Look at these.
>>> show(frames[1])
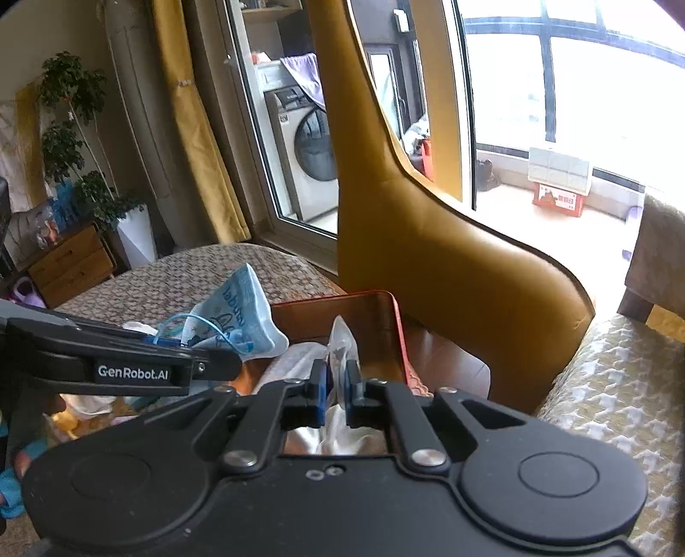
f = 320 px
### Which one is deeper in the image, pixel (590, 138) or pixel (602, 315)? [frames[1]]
pixel (590, 138)

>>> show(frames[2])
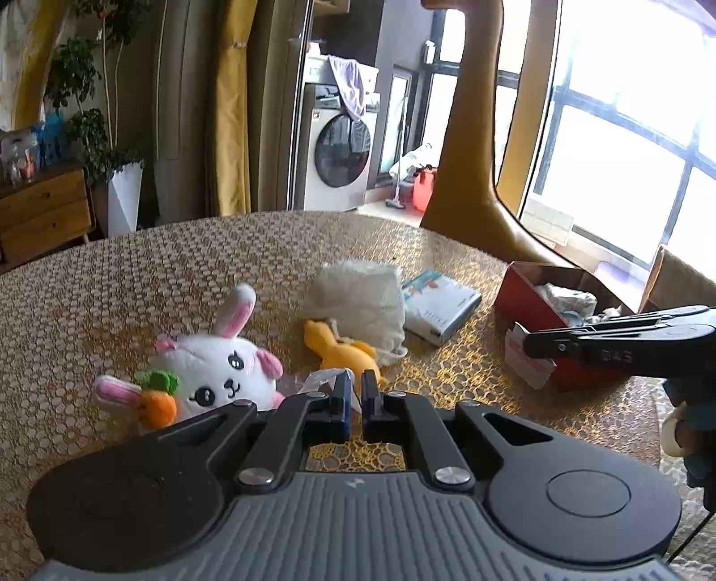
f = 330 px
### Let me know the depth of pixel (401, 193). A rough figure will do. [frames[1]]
roughly 62 cm

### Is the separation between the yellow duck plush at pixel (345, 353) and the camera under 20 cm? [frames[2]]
no

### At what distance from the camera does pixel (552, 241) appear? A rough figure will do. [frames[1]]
roughly 134 cm

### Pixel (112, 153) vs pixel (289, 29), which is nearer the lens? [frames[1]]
pixel (112, 153)

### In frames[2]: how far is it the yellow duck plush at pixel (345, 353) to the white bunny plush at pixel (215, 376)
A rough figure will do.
roughly 12 cm

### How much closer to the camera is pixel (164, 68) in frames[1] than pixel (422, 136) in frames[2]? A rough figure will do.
148 cm

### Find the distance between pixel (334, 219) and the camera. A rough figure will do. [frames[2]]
roughly 62 cm

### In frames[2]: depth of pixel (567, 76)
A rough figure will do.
roughly 162 cm

